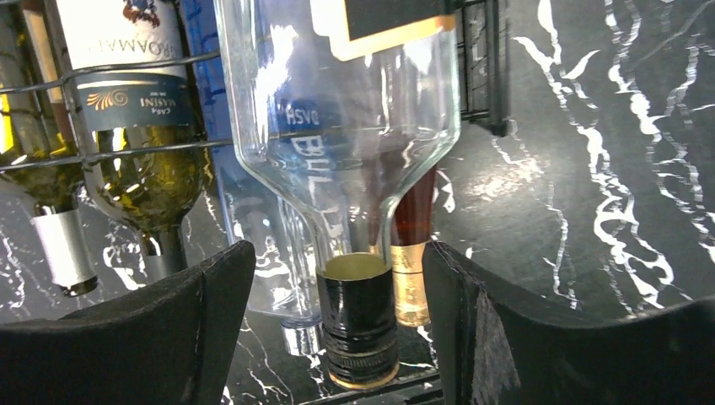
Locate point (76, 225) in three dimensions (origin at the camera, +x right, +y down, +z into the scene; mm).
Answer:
(-224, 15, 288)

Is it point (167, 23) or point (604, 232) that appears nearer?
point (167, 23)

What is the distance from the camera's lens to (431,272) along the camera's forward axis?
0.132m

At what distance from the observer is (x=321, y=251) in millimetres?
130

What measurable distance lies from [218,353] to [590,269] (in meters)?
0.270

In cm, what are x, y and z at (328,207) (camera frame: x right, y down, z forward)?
(-1.0, 0.0, 12.0)

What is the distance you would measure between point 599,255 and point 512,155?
0.099 meters

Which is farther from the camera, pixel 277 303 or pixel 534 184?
pixel 534 184

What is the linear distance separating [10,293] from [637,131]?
1.929ft

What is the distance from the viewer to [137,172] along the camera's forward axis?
0.231 metres

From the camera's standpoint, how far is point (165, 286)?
94 mm

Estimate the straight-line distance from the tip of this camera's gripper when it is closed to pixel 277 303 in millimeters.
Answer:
102

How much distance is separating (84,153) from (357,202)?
0.210 meters

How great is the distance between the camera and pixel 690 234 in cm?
25.3

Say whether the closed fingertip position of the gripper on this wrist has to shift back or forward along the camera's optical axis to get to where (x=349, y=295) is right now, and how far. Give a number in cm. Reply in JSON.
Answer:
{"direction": "back", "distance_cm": 2.2}

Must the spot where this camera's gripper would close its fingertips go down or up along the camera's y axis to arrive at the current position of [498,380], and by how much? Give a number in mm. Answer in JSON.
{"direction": "down", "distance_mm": 18}

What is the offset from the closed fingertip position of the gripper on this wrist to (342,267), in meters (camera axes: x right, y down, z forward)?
(0.002, 0.004, -0.022)

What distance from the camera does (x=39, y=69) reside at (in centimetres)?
24.3

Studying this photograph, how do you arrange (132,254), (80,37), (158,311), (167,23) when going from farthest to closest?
(132,254) → (167,23) → (80,37) → (158,311)

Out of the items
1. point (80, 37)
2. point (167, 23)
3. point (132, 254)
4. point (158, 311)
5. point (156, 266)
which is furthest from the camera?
point (132, 254)

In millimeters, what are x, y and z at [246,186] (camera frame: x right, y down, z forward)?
(-67, -12, 220)

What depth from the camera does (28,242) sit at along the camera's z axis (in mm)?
360

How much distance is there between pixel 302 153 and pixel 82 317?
0.220 feet

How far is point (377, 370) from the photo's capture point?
13.3cm

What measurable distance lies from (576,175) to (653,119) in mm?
57

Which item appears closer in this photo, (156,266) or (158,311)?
(158,311)

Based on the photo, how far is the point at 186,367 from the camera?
0.088m
